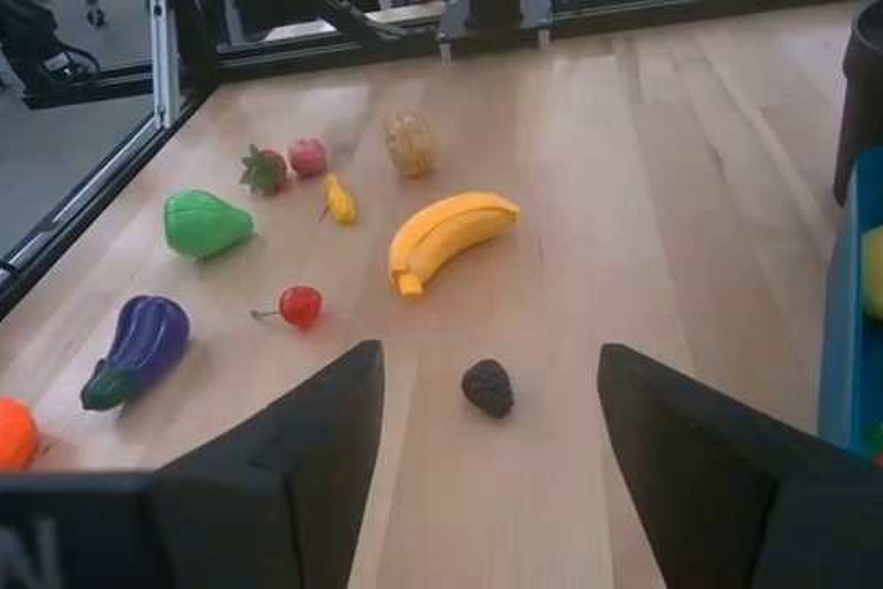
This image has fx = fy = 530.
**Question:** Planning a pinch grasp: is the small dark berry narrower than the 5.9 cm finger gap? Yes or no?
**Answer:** Yes.

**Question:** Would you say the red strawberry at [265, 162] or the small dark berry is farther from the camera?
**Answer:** I think the red strawberry.

